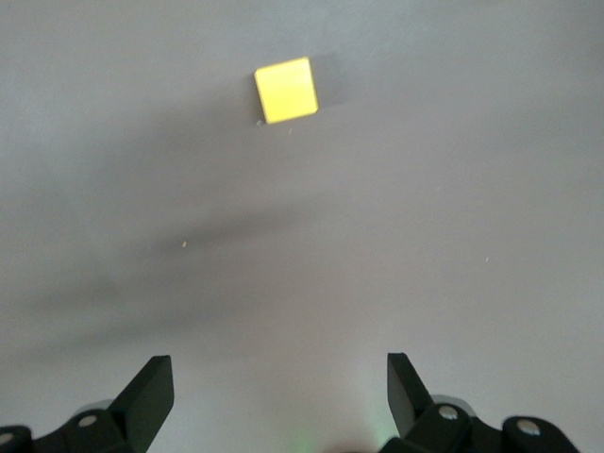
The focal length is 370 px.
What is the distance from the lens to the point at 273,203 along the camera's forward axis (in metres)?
0.437

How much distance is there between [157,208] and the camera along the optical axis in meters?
0.430

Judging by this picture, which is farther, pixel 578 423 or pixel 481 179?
pixel 578 423

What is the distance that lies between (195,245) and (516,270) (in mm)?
429

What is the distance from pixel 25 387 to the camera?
1.723 feet

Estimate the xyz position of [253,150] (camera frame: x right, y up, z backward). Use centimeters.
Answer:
(-5.7, 8.7, -41.1)

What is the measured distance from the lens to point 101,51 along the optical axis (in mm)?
362

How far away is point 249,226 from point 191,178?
0.288ft

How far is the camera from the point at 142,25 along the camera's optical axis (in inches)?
13.98

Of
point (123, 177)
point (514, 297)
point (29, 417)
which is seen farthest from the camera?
point (29, 417)

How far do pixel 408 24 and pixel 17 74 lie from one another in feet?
1.307

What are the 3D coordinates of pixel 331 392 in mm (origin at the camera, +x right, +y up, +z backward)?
(43, -256, -567)

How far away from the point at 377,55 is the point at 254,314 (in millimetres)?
354

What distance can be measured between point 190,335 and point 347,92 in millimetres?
378

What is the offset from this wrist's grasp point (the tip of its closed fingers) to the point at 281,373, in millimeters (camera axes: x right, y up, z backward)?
(-23, -158, -381)

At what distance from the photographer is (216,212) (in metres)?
0.438

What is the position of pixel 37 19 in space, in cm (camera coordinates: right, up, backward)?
(-25.6, 20.0, -34.8)

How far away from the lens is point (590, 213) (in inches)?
18.42

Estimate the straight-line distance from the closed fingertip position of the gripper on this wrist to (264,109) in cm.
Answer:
25.9

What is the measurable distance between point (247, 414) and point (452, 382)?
0.329 metres

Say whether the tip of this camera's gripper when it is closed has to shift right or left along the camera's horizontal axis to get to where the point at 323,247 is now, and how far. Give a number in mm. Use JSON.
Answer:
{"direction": "right", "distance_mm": 35}

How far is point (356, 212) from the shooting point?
449 mm

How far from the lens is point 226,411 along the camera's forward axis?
1.871 feet

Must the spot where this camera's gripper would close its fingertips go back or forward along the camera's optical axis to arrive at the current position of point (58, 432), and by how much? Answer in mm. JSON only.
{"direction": "back", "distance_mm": 65}

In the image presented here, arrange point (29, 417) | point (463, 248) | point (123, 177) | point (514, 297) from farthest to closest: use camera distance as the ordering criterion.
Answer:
1. point (29, 417)
2. point (514, 297)
3. point (463, 248)
4. point (123, 177)

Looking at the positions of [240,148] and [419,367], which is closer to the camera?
[240,148]

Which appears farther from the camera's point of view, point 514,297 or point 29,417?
point 29,417
